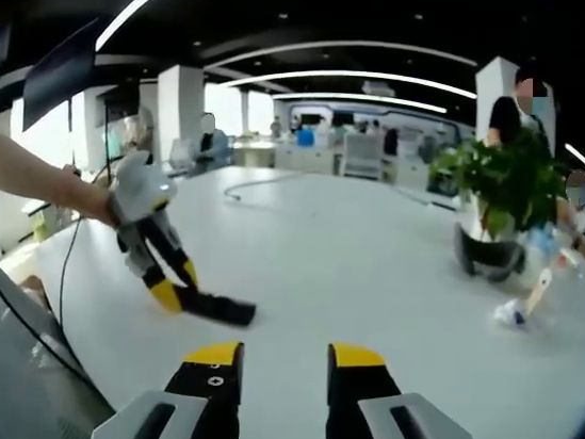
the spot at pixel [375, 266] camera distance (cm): 38
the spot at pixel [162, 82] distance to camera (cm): 280
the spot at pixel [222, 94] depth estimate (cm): 423
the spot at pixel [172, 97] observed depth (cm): 287
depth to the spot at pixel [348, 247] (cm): 44
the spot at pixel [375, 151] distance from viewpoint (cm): 234
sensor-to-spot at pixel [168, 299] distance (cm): 25
